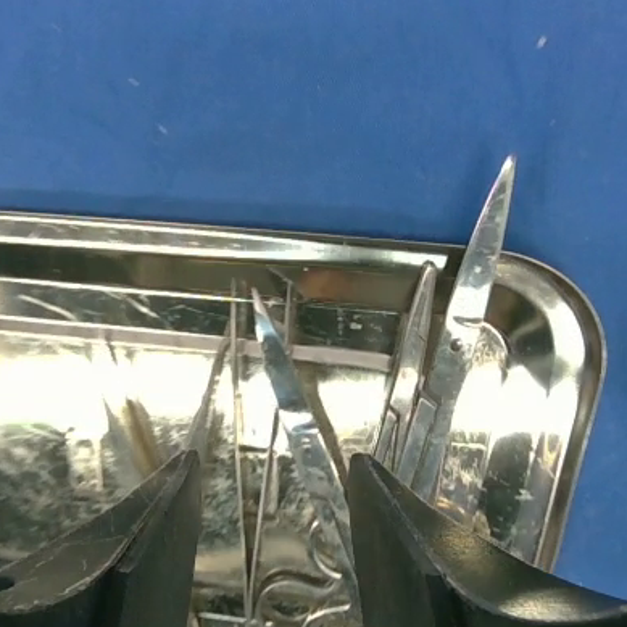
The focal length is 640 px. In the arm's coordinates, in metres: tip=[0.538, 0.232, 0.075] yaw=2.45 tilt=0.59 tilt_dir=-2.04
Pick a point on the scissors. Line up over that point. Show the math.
Scissors: at (418, 465)
Where the gripper would land: (297, 403)
Error right in the image ≈ 0.037 m
Error up in the image ≈ -0.018 m
Image right, in the arm's axes = (cos(yaw), sin(yaw)) = (cos(2.45), sin(2.45)) = (-0.770, 0.638)
Image up, in the arm's axes = (-sin(yaw), cos(yaw)) = (-0.638, -0.770)
Move = error right × image right + error up × image up = 0.037 × (-0.770, 0.638) + (-0.018) × (-0.638, -0.770) = (-0.017, 0.037) m
Target = tip + move = (0.538, 0.232) + (-0.017, 0.037) = (0.521, 0.269) m
Distance to move = √((-0.017)² + 0.037²) = 0.041 m
Lined up before moving (within 0.02 m)? 0.041 ≥ 0.02, so no
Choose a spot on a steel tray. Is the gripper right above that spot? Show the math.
Steel tray: at (2, 368)
Where the gripper would land: (297, 403)
Error right in the image ≈ -0.096 m
Error up in the image ≈ 0.008 m
Image right, in the arm's axes = (cos(yaw), sin(yaw)) = (cos(2.45), sin(2.45)) = (-0.770, 0.638)
Image up, in the arm's axes = (-sin(yaw), cos(yaw)) = (-0.638, -0.770)
Move = error right × image right + error up × image up = -0.096 × (-0.770, 0.638) + 0.008 × (-0.638, -0.770) = (0.069, -0.067) m
Target = tip + move = (0.538, 0.232) + (0.069, -0.067) = (0.607, 0.165) m
Distance to move = √(0.069² + (-0.067)²) = 0.096 m
Lined up (within 0.02 m)? 0.096 ≥ 0.02, so no
